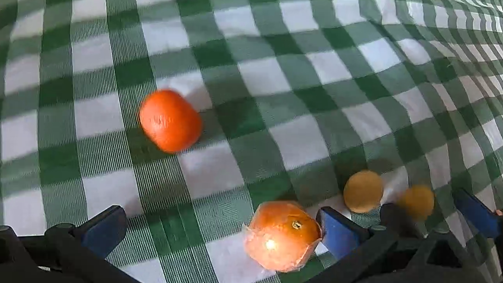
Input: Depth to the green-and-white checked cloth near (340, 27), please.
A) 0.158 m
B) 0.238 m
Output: B) 0.238 m
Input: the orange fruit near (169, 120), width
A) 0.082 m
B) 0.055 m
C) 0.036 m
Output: C) 0.036 m
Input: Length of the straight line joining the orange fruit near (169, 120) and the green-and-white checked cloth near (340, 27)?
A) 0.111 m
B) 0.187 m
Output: B) 0.187 m
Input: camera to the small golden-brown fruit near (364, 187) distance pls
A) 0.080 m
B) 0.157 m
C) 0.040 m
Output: B) 0.157 m
